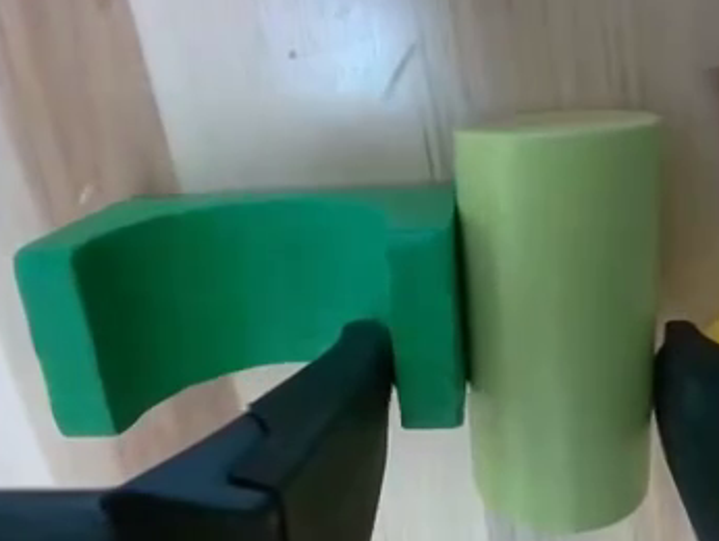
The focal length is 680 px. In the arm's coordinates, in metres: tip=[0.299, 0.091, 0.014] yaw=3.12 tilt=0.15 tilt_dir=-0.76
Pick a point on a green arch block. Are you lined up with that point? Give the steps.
Green arch block: pixel (190, 288)
Where the gripper would land: (519, 358)
Offset right in the image ≈ -0.049 m
Offset up in the image ≈ 0.014 m
Image right, in the arm's axes = (cos(yaw), sin(yaw)) = (cos(3.12), sin(3.12)) = (-1.000, 0.022)
Image up, in the arm's axes = (-sin(yaw), cos(yaw)) = (-0.022, -1.000)
Move = offset right × image right + offset up × image up = -0.049 × (-1.000, 0.022) + 0.014 × (-0.022, -1.000) = (0.049, -0.015) m
Goal = tip + move = (0.299, 0.091) + (0.049, -0.015) = (0.348, 0.076) m
Distance to move = √(0.049² + (-0.015)²) = 0.051 m
Lined up (within 0.02 m)? 0.051 ≥ 0.02, so no
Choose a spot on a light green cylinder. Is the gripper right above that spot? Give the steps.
Light green cylinder: pixel (555, 169)
Where the gripper would land: (519, 358)
Offset right in the image ≈ 0.004 m
Offset up in the image ≈ 0.033 m
Image right, in the arm's axes = (cos(yaw), sin(yaw)) = (cos(3.12), sin(3.12)) = (-1.000, 0.022)
Image up, in the arm's axes = (-sin(yaw), cos(yaw)) = (-0.022, -1.000)
Move = offset right × image right + offset up × image up = 0.004 × (-1.000, 0.022) + 0.033 × (-0.022, -1.000) = (-0.005, -0.033) m
Goal = tip + move = (0.299, 0.091) + (-0.005, -0.033) = (0.294, 0.058) m
Distance to move = √((-0.005)² + (-0.033)²) = 0.033 m
Lined up (within 0.02 m)? 0.033 ≥ 0.02, so no
